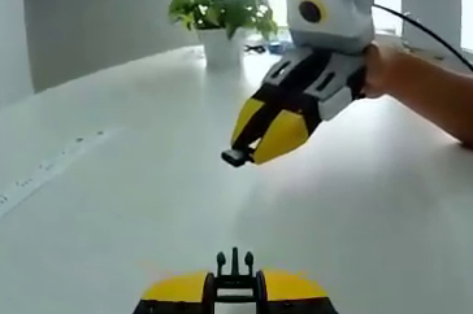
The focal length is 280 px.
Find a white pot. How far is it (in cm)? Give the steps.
Location: (224, 52)
Endpoints: (204, 50), (242, 47)
Apparent size = sqrt((242 - 204)**2 + (50 - 47)**2) = 38 px
True size ~ 12.4 cm
Depth = focal length * true size / apparent size = 280 * 12.4 / 38 = 91.4 cm
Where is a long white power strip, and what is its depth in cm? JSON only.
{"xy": [48, 171], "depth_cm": 28.8}
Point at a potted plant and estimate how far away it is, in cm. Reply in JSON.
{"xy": [228, 3], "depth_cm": 75.7}
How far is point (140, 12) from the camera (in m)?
2.247
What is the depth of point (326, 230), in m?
0.193
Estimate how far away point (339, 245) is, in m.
0.177
